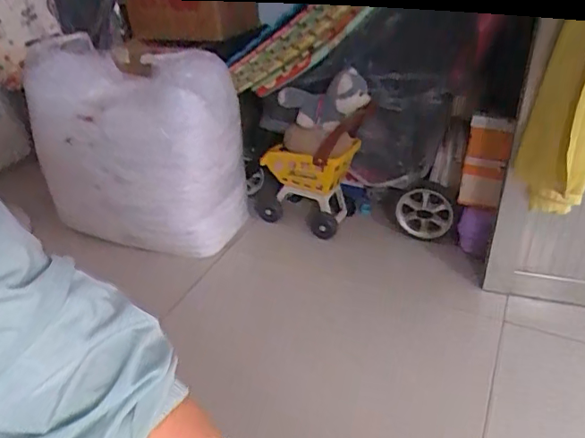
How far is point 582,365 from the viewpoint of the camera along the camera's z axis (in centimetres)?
139.4

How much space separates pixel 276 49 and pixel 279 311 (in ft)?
2.77

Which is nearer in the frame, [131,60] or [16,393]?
[16,393]

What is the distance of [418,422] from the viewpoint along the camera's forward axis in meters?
1.75

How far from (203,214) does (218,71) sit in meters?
0.40

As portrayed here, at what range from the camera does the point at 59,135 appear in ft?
4.84

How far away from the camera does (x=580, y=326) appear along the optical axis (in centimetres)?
137.7

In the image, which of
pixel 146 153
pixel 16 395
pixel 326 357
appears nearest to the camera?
pixel 16 395

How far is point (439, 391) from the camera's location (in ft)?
5.48

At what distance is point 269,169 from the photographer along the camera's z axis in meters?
1.69

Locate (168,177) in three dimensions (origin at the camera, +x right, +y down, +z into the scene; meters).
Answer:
(-0.339, -0.114, 1.432)

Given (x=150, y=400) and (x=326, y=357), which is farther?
(x=326, y=357)

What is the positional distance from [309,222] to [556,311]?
2.460 ft

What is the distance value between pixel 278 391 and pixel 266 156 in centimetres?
82.1

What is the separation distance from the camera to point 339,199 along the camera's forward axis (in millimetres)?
1689

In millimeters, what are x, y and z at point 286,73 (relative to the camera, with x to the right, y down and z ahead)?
(-17, -427, 1536)

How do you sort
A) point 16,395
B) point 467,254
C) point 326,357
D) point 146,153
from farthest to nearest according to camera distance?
point 326,357, point 467,254, point 146,153, point 16,395

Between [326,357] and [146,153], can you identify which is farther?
[326,357]

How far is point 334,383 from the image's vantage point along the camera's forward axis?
180.4 centimetres

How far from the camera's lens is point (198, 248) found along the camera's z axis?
1.51 metres

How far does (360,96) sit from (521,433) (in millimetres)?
1101

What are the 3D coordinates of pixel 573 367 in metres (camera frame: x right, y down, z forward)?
(0.763, 0.404, 1.418)

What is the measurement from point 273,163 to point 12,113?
907mm
